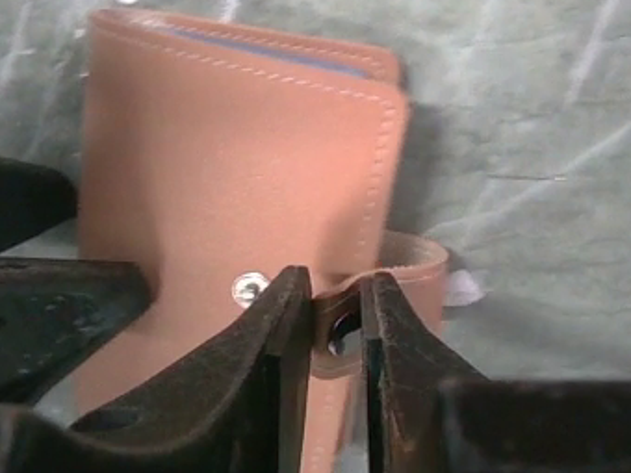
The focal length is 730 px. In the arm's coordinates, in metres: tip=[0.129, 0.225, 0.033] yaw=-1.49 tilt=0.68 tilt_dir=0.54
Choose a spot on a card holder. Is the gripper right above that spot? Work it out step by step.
Card holder: pixel (244, 145)
Spot straight below the gripper: (351, 279)
Gap right in the picture ≈ -0.024 m
Gap up in the picture ≈ 0.025 m
Picture right, in the arm's axes = (cos(yaw), sin(yaw)) = (cos(-1.49), sin(-1.49)) = (0.081, -0.997)
Picture up, in the arm's axes = (-sin(yaw), cos(yaw)) = (0.997, 0.081)
Move = gap right * picture right + gap up * picture up = -0.024 * (0.081, -0.997) + 0.025 * (0.997, 0.081) = (0.023, 0.026) m
Target = tip + move = (0.129, 0.225) + (0.023, 0.026) = (0.152, 0.251) m
Distance to move = sqrt(0.023^2 + 0.026^2) = 0.035 m
Lined up (within 0.02 m)? 0.035 >= 0.02, so no
